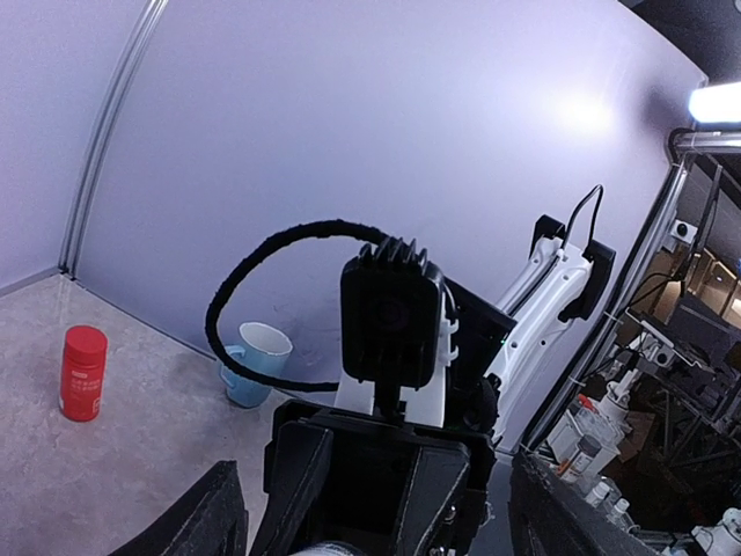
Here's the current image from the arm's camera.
Measured only along the gripper's pointing direction, how far away from the fingertips is the red bottle near <86, 344>? Use a full sentence. Answer: Along where the gripper points, the separation between its tips and the red bottle near <86, 344> is 235 mm.
Is the red bottle near <86, 344> left or right of the gripper, and by how much? Use a full sentence. Answer: Laterally, the red bottle near <86, 344> lies away from the gripper tips by 308 mm to the left.
